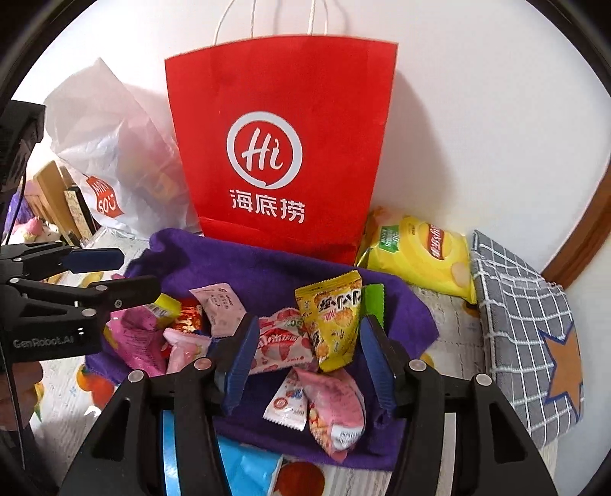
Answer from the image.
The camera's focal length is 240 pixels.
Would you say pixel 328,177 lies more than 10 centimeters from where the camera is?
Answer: yes
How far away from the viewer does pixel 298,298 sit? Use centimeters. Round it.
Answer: Close to 24 centimeters.
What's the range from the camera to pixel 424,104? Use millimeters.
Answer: Roughly 220 millimeters.
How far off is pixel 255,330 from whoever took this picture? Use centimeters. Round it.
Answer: Somewhere near 10 centimeters.
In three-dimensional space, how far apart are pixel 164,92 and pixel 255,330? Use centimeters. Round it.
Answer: ~40 centimeters
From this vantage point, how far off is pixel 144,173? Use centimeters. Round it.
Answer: Looks like 25 centimeters.
